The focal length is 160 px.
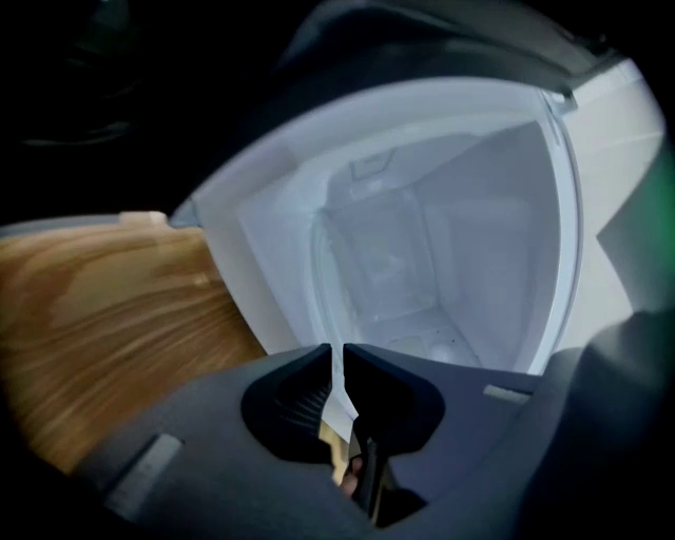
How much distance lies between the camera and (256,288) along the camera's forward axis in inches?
2.72

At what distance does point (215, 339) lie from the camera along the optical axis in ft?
0.229

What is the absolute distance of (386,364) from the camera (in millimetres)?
67

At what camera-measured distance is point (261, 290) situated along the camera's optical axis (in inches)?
2.73

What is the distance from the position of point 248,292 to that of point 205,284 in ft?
0.104

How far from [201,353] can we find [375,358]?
8.9cm

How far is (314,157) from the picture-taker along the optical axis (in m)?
0.053

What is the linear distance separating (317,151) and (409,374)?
9.7 cm

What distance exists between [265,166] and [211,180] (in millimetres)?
27

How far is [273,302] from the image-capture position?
7.1 cm

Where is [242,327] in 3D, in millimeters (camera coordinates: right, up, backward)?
(-61, -39, -89)

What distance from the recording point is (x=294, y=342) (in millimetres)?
78

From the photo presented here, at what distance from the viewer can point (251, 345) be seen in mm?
91

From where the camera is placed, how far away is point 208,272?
0.255 ft

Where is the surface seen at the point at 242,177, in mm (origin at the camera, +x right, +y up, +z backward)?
(-40, 37, -55)

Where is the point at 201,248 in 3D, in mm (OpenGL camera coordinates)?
(-80, 11, -76)
